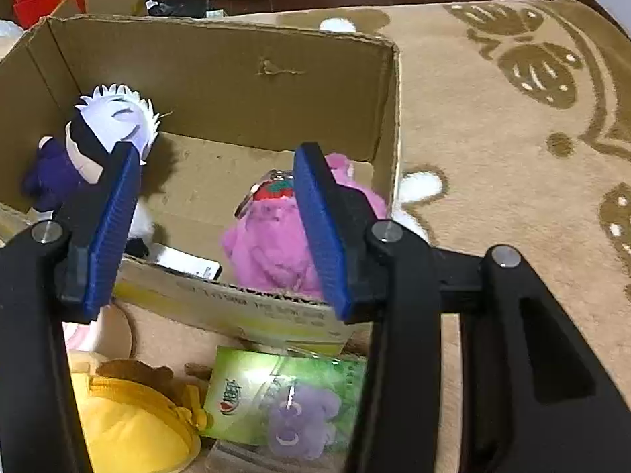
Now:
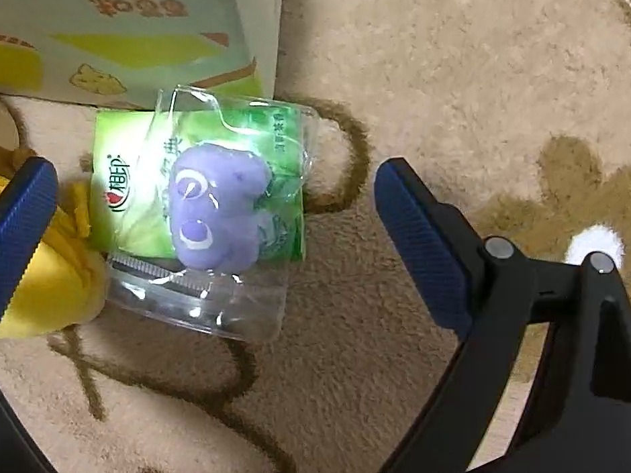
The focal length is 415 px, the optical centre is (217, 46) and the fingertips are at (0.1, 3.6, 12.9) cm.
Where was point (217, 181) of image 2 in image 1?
[309, 409]
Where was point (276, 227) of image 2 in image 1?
[337, 434]
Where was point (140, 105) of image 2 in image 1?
[244, 338]
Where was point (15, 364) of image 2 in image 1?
out of view
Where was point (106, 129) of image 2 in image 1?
[225, 362]
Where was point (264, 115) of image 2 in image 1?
[341, 366]
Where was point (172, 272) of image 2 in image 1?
[256, 453]
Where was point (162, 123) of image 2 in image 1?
[269, 363]
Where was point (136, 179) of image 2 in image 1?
[244, 396]
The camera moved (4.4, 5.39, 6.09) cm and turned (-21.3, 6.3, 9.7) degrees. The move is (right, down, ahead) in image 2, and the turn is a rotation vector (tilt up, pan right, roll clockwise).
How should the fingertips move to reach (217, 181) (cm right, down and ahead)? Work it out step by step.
In image 1: (309, 409)
Lens distortion: too large to triangulate
Estimated depth ≈ 11.4 cm
Right of the camera ≈ 0.0 cm
Down from the camera ≈ 3.9 cm
From the fingertips = (right, down, depth) - fingertips = (0.0, 3.9, 11.4) - (0.1, 3.6, 12.9) = (-0.1, 0.3, -1.5) cm
If I closed now, would that point be between the fingertips? yes
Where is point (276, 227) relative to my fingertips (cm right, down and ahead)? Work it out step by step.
In image 1: (337, 434)
Lens distortion: too large to triangulate
Estimated depth ≈ 11.7 cm
Right of the camera ≈ 1.8 cm
Down from the camera ≈ 5.5 cm
From the fingertips = (right, down, depth) - fingertips = (1.8, 5.5, 11.7) - (0.1, 3.6, 12.9) = (1.7, 1.9, -1.2) cm
If I closed now, would that point be between the fingertips? maybe
